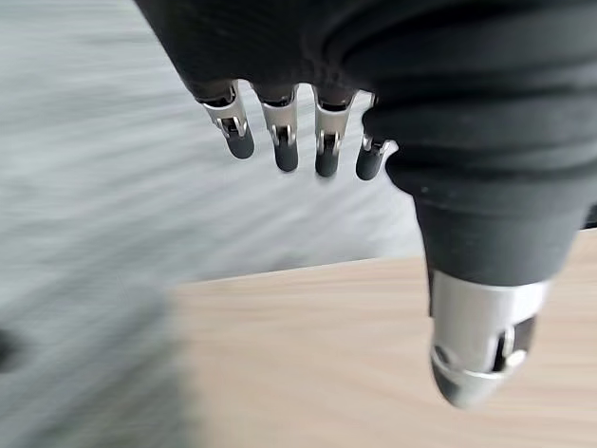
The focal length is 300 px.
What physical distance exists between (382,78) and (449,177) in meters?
0.02

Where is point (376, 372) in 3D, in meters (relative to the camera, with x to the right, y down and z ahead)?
(0.070, 0.133, 0.258)

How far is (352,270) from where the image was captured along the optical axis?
0.874ft

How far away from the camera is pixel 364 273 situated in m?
0.26

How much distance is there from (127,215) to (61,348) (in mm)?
255

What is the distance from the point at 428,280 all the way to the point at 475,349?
2.0 centimetres

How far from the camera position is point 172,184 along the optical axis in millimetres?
670

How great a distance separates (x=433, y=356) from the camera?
0.08 m

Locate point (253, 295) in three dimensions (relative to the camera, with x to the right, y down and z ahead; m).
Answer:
(-0.061, 0.098, 0.402)

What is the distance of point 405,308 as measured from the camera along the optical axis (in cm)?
22.9

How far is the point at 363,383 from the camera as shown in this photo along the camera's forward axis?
27.2cm

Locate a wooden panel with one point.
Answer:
(308, 358)

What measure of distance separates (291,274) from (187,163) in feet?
1.59

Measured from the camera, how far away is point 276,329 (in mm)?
371

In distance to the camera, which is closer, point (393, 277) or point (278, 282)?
point (393, 277)

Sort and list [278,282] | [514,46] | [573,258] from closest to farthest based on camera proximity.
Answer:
[514,46] < [573,258] < [278,282]

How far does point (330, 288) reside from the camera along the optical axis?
11.39 inches

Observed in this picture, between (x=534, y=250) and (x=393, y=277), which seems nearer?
(x=534, y=250)
